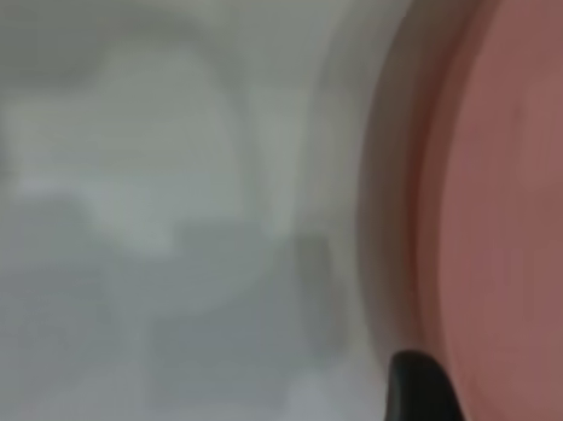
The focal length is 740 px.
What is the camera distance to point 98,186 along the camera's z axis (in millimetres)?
161

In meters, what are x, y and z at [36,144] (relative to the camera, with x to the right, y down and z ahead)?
(-0.051, -0.014, 0.154)

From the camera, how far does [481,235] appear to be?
0.208m

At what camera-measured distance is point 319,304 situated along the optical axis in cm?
19.4

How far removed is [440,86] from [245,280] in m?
0.076

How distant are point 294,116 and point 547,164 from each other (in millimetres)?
83

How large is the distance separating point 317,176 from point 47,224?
6.8 centimetres

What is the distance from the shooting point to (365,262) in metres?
0.199

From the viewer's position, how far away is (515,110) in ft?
0.688

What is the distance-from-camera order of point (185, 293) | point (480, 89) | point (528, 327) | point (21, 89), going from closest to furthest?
point (21, 89) → point (185, 293) → point (480, 89) → point (528, 327)

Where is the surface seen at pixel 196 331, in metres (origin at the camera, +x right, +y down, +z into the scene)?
(-0.021, 0.029, 0.177)

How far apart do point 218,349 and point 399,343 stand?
5.6cm

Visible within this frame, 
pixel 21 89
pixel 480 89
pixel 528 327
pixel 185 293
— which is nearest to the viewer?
pixel 21 89

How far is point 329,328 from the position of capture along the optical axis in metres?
0.196

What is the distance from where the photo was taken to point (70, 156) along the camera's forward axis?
158mm

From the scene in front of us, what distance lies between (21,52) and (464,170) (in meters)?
0.116

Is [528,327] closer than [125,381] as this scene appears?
No

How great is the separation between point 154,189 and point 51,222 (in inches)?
0.94

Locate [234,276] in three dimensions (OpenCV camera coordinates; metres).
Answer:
(-0.011, 0.016, 0.180)

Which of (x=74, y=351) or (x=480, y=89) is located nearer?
(x=74, y=351)

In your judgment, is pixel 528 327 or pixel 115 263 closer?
pixel 115 263

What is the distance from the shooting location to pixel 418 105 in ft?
0.658

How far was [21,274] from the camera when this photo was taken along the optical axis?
0.155 meters
